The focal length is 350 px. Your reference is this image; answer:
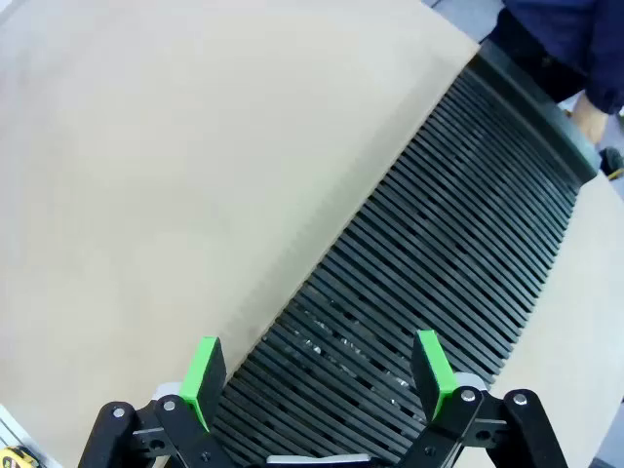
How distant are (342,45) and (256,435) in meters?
0.338

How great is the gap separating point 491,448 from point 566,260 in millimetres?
303

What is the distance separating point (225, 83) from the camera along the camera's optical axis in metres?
0.274

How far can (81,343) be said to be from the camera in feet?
0.737

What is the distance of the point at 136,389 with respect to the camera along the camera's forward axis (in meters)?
0.226

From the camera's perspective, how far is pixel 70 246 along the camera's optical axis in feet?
0.769

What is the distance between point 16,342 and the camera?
8.38 inches

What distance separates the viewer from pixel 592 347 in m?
0.288

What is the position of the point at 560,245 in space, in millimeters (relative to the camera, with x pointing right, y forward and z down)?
(236, 278, 3)

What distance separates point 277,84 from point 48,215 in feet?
0.744

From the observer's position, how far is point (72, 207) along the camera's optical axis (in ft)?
0.784

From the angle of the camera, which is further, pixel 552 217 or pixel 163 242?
pixel 552 217

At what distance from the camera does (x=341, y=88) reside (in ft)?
0.949

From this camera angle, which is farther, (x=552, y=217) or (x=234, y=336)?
(x=552, y=217)

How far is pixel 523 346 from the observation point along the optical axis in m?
0.273

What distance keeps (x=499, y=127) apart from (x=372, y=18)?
170 millimetres

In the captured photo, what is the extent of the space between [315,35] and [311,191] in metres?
0.160

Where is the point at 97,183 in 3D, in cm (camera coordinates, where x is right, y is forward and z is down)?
(-17.5, 24.5, -4.7)

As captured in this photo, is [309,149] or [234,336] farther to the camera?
[309,149]

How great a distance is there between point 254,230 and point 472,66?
0.832ft

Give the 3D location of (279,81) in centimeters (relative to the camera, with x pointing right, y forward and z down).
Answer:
(-2.9, 28.1, -13.9)
